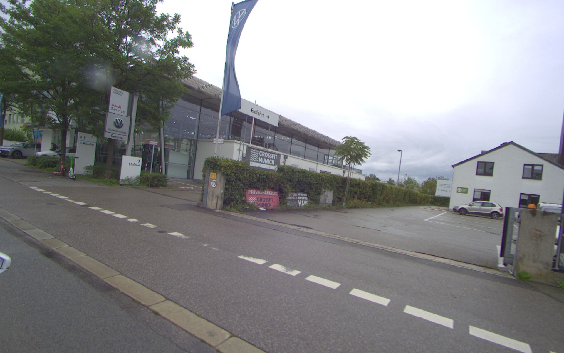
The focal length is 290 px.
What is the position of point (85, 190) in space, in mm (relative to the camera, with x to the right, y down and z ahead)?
(-8207, 241, 12015)

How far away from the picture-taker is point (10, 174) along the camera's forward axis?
1511 cm

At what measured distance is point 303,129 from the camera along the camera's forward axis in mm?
32648

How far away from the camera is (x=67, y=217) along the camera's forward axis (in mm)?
6907

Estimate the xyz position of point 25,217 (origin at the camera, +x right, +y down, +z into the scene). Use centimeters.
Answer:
(-572, 71, 644)

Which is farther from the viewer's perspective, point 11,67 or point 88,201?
point 11,67

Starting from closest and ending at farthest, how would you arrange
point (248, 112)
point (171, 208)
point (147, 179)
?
point (171, 208) < point (248, 112) < point (147, 179)

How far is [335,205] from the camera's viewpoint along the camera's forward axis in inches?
696

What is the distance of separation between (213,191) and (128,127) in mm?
8196

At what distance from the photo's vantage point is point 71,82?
62.9 ft

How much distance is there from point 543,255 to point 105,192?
13.7 metres

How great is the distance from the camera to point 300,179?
14283 millimetres

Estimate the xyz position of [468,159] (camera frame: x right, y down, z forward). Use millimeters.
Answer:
(19522, -2502, 30623)

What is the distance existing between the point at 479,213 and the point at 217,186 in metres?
26.3

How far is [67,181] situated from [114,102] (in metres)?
4.53

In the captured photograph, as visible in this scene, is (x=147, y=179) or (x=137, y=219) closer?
(x=137, y=219)

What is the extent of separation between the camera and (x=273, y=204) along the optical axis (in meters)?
12.5

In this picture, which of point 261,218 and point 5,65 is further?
point 5,65

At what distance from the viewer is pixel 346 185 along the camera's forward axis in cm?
1943

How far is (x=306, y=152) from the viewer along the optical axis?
46.5m

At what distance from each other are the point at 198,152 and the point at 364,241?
1956cm

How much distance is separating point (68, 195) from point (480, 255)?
514 inches

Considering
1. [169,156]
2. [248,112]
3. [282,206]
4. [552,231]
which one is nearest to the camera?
[552,231]
